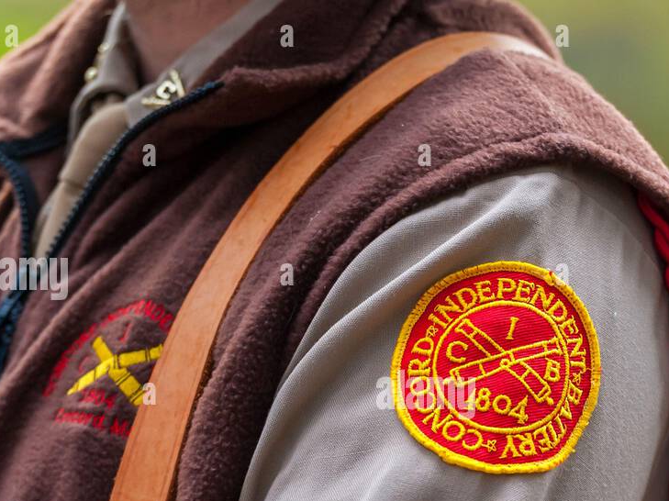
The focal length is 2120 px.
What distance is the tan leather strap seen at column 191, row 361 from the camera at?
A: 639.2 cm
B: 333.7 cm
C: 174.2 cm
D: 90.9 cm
D
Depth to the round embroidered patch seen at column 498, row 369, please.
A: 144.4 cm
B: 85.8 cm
B
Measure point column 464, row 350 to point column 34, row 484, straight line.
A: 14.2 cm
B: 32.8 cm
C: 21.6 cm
C
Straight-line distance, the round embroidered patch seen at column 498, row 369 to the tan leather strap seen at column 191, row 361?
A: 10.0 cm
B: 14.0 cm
B
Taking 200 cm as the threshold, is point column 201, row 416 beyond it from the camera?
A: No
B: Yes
A
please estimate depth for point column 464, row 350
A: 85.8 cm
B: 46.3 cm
A
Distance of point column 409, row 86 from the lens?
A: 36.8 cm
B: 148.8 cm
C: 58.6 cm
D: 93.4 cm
D
